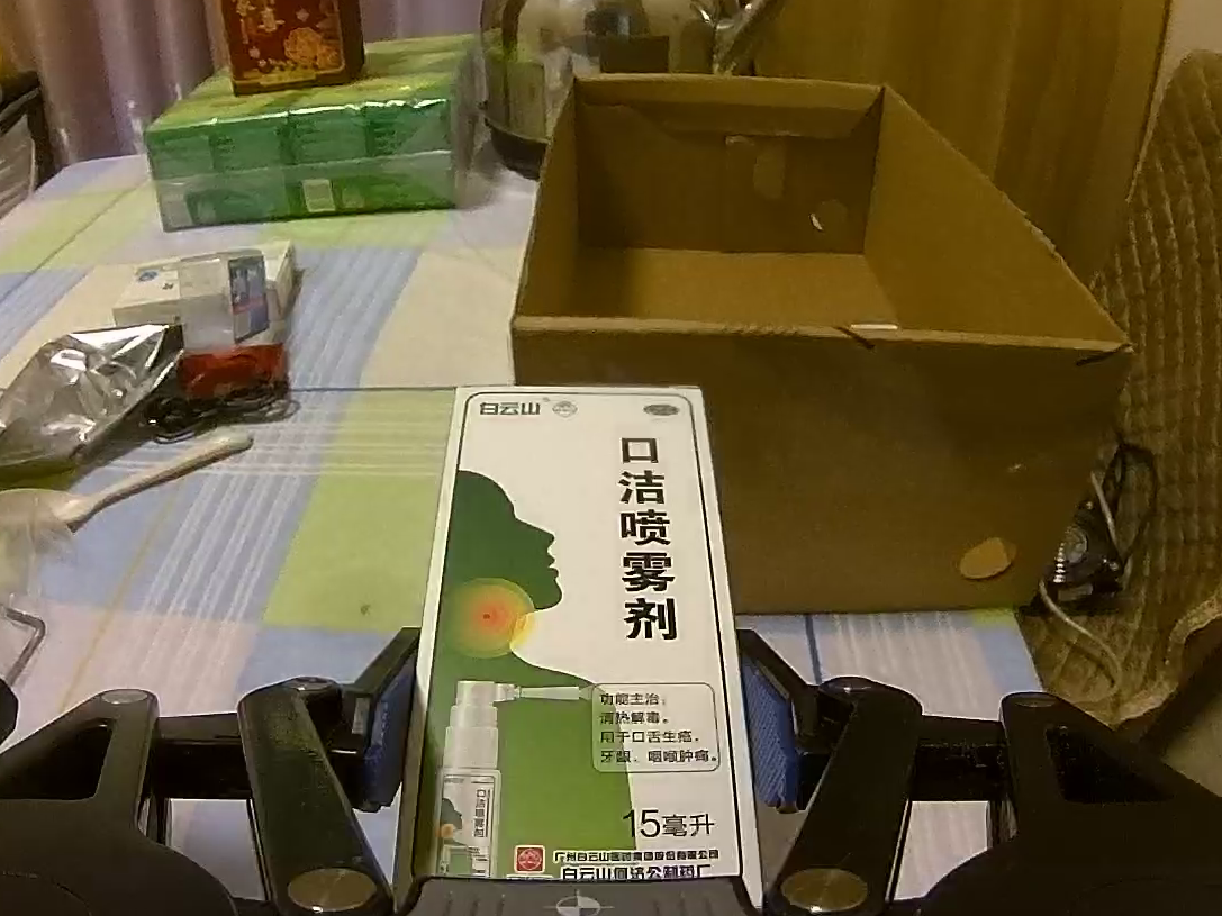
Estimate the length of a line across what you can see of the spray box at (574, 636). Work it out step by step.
Real size ≈ 4.8 cm
Edges: (422, 629), (735, 644)
Size in the image = √((735 − 422)² + (644 − 629)²) = 313 px
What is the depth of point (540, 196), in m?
0.339
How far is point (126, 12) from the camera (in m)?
1.367
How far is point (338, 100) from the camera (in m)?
0.599
